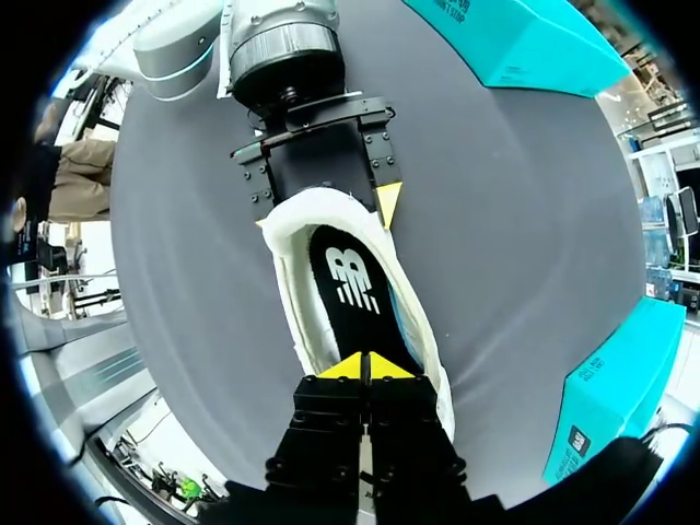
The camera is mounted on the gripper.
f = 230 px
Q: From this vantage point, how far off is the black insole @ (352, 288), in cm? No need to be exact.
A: About 17 cm.
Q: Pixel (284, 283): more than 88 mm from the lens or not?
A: yes
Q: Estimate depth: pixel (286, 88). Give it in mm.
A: Its depth is about 100 mm.
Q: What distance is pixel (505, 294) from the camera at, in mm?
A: That's 210 mm.
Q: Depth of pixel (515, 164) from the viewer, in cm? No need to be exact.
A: It's about 20 cm away.
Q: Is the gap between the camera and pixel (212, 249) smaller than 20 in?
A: yes
